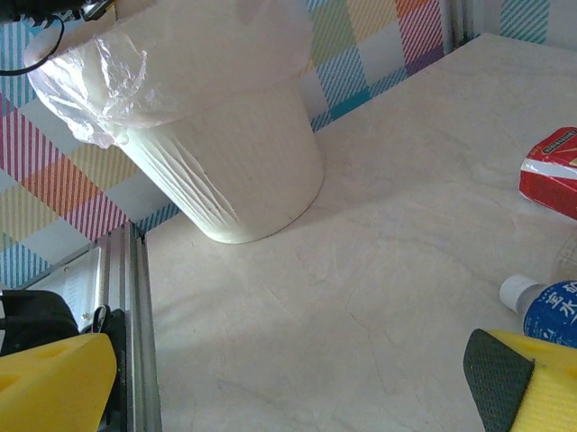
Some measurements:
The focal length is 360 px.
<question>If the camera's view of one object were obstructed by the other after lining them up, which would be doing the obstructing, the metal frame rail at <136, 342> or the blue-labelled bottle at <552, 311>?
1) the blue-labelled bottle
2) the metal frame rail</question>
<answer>1) the blue-labelled bottle</answer>
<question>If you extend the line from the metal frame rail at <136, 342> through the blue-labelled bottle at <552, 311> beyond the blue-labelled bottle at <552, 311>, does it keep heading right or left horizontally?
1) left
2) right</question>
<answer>2) right</answer>
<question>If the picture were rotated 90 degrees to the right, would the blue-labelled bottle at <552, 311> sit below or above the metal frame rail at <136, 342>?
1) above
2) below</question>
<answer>2) below</answer>
